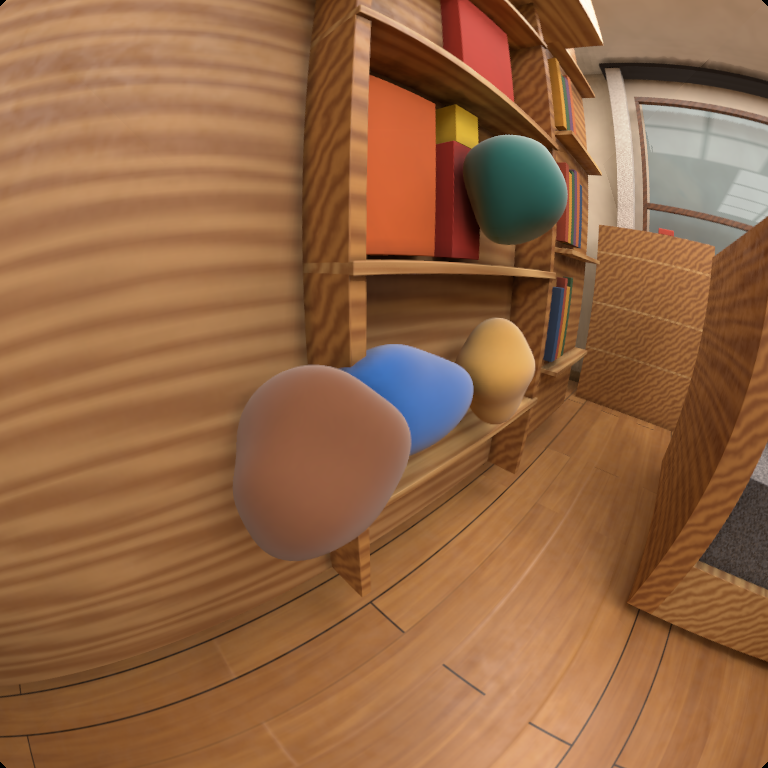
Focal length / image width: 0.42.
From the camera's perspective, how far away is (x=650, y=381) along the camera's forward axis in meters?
1.657

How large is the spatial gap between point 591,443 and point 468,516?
0.954m

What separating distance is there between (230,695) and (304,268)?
970mm

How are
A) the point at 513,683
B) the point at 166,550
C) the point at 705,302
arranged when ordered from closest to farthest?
the point at 166,550, the point at 513,683, the point at 705,302

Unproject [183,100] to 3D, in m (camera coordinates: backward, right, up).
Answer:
(-0.266, -0.280, 0.396)

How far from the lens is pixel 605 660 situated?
0.499 m

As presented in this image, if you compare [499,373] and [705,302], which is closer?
[499,373]

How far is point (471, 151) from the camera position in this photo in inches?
20.54

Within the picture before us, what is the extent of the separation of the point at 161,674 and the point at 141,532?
20.66 inches

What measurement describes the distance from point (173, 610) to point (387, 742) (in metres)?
0.552

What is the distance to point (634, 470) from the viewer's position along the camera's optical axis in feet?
4.166

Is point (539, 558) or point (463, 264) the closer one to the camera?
point (463, 264)

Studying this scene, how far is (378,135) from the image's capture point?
434 mm

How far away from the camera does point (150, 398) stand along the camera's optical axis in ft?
1.265

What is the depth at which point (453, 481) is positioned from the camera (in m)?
1.086

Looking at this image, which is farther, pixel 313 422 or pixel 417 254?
pixel 417 254

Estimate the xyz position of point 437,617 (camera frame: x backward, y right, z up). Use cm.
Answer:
(-73.1, 14.8, -64.7)

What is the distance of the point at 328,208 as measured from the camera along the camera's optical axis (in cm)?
40.9

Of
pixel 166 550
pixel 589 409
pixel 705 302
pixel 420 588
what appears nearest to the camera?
pixel 166 550

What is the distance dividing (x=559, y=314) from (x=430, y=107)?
0.959 meters

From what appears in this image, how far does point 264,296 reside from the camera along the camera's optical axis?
468mm

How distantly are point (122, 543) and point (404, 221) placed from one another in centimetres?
76.1

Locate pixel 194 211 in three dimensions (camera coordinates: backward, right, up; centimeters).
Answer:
(-35.1, -26.1, 23.8)
